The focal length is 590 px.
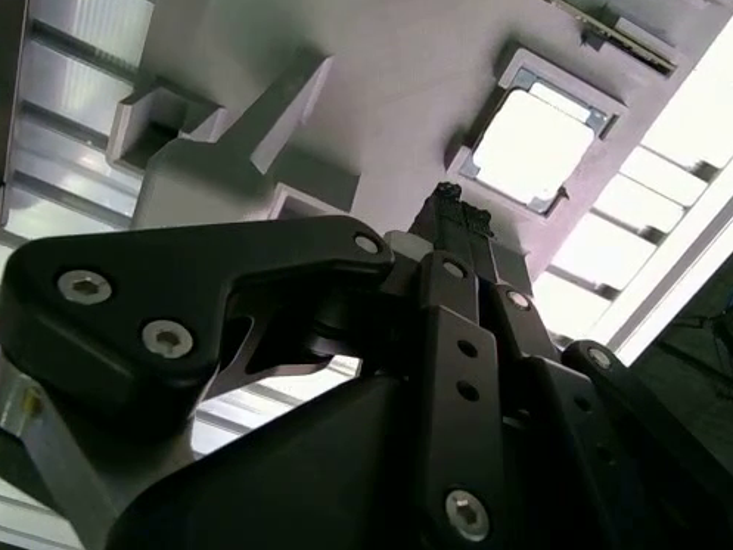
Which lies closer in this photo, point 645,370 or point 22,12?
point 22,12

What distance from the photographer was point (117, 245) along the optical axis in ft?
0.277

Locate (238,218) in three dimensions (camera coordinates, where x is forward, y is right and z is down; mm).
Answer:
(144, -31, -14)

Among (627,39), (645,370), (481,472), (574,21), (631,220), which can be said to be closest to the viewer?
(481,472)

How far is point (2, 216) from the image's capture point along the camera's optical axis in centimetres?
30.3

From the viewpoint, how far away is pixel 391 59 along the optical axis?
10.00 inches

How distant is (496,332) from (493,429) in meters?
0.040

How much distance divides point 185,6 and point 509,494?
0.819 feet

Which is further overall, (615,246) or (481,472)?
(615,246)

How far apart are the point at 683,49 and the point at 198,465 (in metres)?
0.260

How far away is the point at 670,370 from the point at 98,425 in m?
1.509

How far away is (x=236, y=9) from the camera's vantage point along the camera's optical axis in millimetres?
250

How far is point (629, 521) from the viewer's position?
0.070m

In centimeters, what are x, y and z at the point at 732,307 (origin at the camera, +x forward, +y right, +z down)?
(114.8, 75.1, 6.7)

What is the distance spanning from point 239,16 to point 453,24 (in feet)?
0.300

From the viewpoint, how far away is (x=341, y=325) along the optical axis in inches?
4.28

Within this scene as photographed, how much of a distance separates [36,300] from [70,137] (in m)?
0.259

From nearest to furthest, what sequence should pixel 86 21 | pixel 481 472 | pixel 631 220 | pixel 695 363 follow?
1. pixel 481 472
2. pixel 86 21
3. pixel 631 220
4. pixel 695 363

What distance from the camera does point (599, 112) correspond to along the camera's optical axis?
0.245 metres

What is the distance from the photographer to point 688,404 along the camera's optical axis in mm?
1417

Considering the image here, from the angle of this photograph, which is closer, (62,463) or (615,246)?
(62,463)

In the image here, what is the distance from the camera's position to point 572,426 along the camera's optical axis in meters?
0.084

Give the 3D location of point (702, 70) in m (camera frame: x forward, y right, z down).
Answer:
(0.247, 0.149, -0.091)
